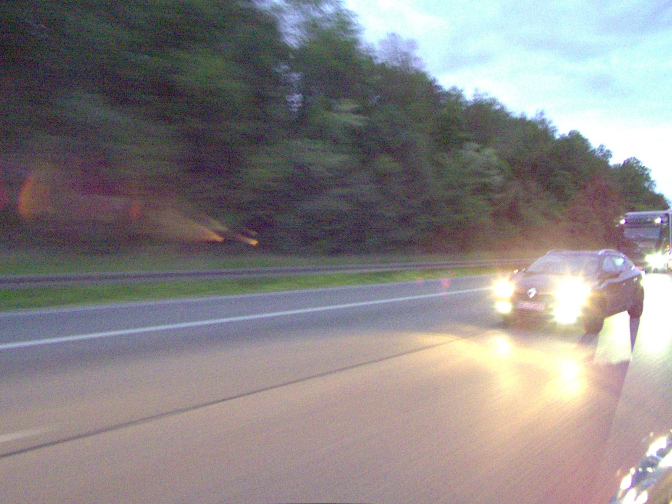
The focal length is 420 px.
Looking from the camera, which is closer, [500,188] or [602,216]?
[500,188]

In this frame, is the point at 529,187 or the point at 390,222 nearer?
the point at 390,222

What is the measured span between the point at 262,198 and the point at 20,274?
15066 millimetres

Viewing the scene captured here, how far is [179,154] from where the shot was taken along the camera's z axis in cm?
2600

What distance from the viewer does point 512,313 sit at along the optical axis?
27.5 ft

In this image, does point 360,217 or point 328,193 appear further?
point 360,217

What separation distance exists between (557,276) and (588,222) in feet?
220

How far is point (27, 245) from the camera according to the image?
18.3 metres

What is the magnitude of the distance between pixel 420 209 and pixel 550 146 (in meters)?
40.2

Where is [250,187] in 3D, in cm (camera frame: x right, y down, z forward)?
(-554, -402, 2692)

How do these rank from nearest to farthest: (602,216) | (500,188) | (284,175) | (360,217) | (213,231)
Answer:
1. (213,231)
2. (284,175)
3. (360,217)
4. (500,188)
5. (602,216)

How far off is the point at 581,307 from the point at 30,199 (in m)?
21.9

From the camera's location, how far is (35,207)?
18627 millimetres

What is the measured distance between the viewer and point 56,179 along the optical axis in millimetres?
20896

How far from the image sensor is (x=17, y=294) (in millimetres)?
10199

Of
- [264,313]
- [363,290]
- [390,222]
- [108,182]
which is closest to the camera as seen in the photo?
[264,313]

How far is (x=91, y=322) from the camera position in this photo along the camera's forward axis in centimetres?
810

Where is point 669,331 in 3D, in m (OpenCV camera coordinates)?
(6.03, 1.38, 7.74)

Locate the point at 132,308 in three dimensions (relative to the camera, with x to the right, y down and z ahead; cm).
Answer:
(-499, 134, 1010)

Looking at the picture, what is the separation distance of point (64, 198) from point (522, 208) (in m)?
48.8

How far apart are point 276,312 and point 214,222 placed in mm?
14900

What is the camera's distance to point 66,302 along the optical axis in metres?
10.6

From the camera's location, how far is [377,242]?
31789 mm
